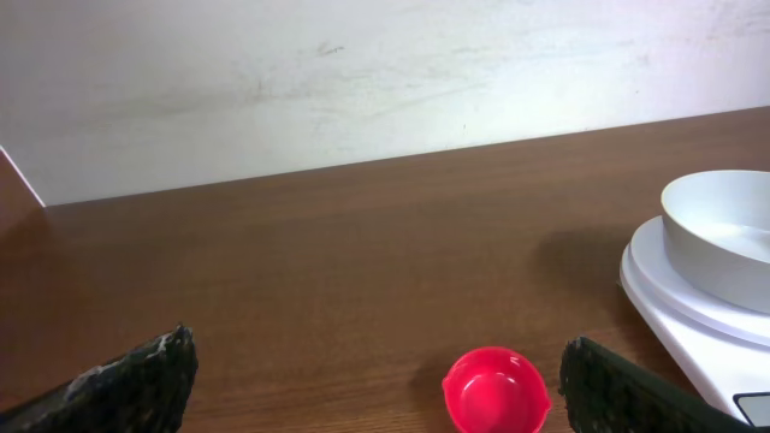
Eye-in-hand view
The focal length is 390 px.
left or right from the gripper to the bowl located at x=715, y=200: right
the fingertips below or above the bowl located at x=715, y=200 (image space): below
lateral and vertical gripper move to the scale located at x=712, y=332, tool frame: 0.209 m to the right, then 0.102 m down
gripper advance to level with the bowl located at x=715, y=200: 0.204 m
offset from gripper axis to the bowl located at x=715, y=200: 0.255 m to the right, then 0.047 m down
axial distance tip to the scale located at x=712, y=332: 0.119 m
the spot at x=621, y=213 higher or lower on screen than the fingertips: higher
